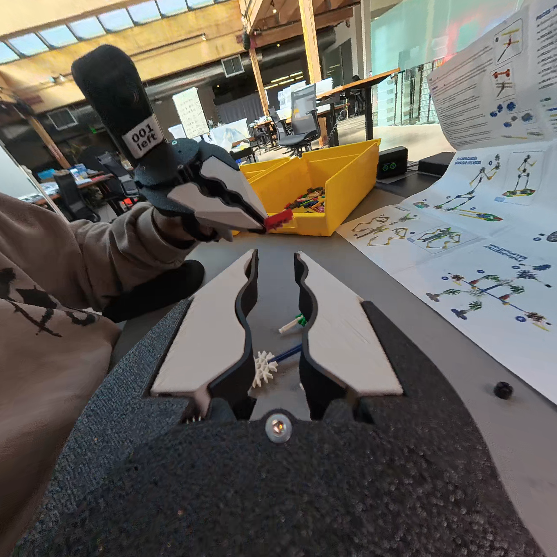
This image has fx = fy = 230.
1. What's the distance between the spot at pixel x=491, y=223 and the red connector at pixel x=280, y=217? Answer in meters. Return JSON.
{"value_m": 0.3}
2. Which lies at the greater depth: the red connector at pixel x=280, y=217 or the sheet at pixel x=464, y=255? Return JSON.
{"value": "sheet"}
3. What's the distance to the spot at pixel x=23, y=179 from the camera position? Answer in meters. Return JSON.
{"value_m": 2.3}
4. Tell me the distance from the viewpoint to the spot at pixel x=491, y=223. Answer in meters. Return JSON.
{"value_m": 0.3}
